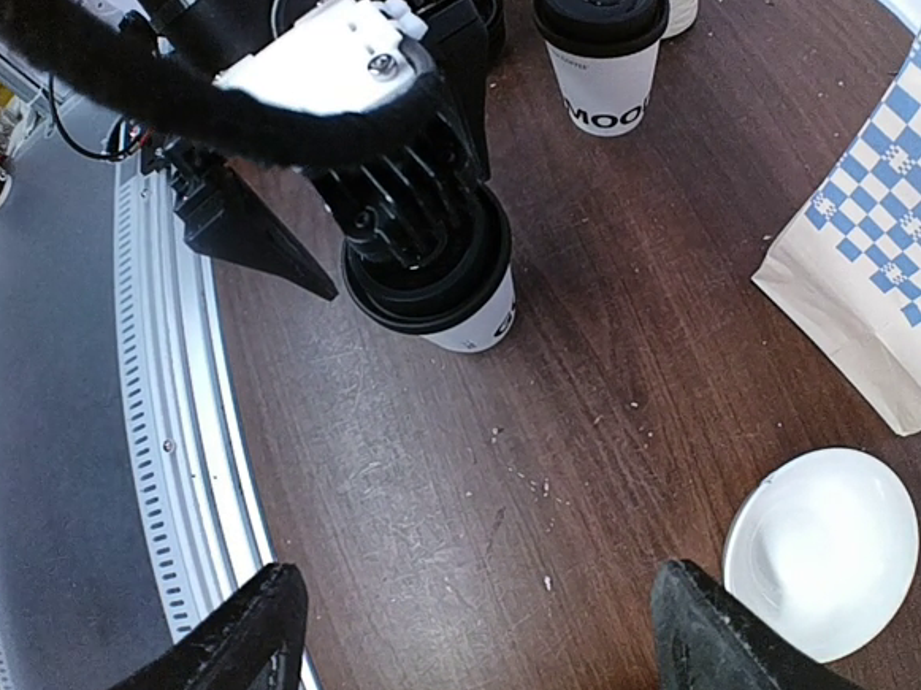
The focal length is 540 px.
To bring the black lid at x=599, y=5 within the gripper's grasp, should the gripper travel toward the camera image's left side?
No

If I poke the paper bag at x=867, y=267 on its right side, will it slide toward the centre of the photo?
Yes

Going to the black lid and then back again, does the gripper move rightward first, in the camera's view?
Yes

